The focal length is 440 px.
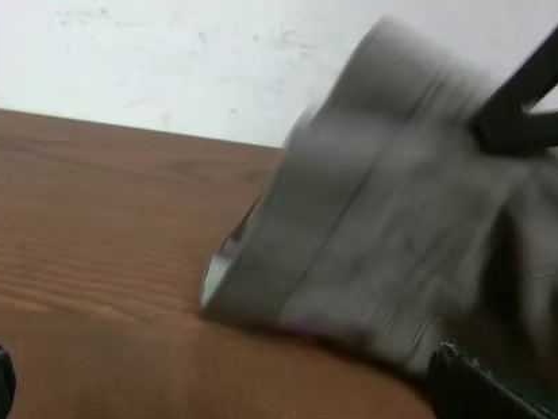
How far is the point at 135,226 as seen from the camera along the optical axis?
39.3 centimetres

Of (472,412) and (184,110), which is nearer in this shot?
(472,412)

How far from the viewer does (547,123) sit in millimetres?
157

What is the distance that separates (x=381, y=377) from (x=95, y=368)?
0.197 meters

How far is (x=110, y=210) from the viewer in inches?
15.98

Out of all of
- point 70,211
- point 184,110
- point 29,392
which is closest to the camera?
point 29,392

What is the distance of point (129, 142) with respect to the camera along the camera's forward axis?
1.734ft

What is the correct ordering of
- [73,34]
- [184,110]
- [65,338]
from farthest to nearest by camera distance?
[184,110], [73,34], [65,338]

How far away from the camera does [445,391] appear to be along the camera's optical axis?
0.306ft

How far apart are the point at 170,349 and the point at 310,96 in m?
0.389

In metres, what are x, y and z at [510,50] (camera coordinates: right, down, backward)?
(0.283, -0.197, -0.581)

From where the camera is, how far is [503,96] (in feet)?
0.547

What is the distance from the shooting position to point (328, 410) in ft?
0.941

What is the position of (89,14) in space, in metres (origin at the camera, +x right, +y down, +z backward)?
(-0.219, -0.227, -0.484)

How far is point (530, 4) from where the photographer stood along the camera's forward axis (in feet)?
1.820

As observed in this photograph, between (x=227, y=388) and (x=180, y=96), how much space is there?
0.387 metres

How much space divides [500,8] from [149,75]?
0.427m

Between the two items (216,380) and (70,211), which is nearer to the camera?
(216,380)

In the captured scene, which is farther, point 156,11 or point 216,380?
point 156,11

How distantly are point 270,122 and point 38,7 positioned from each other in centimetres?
31.0

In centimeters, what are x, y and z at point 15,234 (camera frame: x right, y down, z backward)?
(-22.3, 2.1, -34.5)

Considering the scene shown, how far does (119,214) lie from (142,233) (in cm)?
3.6

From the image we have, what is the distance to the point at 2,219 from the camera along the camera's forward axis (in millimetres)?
355
